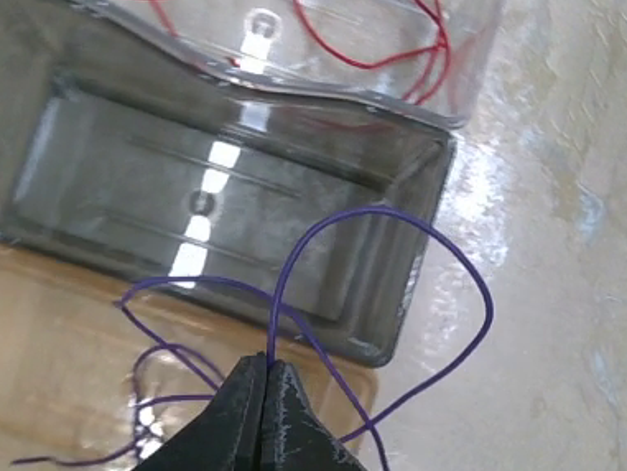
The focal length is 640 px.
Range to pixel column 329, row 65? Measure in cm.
27.5
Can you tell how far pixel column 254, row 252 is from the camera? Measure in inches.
10.4
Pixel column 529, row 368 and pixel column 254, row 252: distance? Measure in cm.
12.6
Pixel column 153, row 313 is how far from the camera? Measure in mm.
258
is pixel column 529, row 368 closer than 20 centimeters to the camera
No
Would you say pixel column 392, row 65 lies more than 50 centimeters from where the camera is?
No
